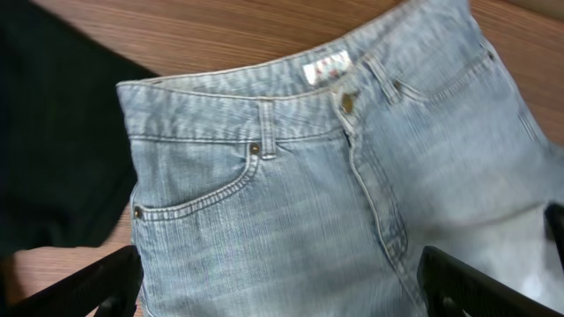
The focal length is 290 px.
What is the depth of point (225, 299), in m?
0.242
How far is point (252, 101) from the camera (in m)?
0.252
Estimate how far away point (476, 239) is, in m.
0.288
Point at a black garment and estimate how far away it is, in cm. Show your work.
Pixel: (69, 179)
Opposite edges: (77, 32), (77, 245)
Size in pixels = 245 - 32 = 213 px
True size: about 17.0 cm
Depth = focal length * true size / size in pixels = 290 * 17.0 / 213 = 23.1 cm
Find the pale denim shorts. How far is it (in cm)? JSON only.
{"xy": [339, 170], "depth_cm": 27.2}
